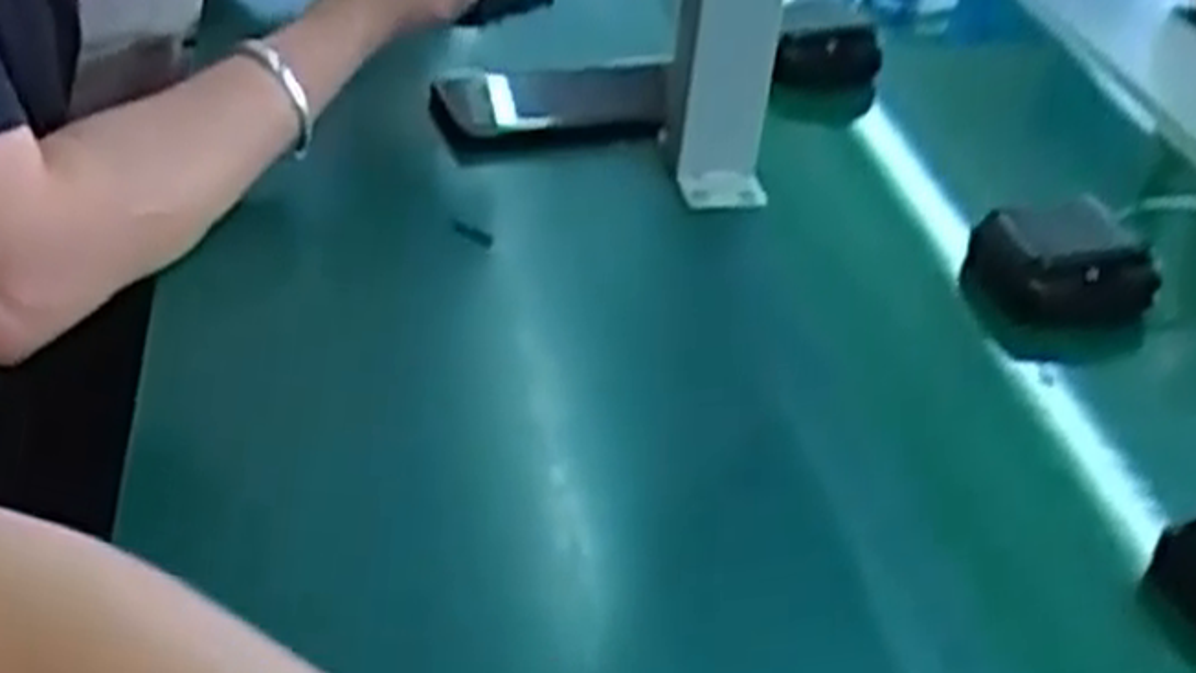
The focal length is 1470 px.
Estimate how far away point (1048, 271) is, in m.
0.69
